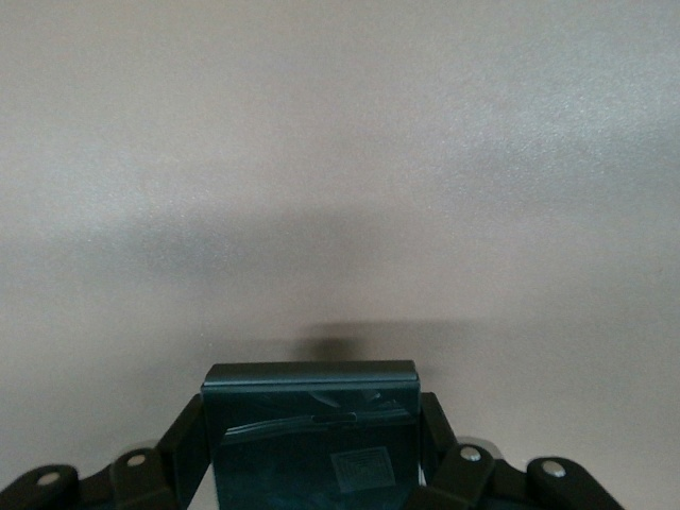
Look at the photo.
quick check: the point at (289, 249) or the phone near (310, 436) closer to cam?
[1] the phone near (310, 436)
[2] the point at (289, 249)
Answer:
1
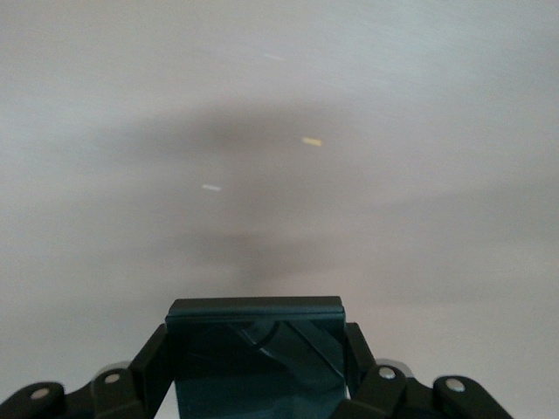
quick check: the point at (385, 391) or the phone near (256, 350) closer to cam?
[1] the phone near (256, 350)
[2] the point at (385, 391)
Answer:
2
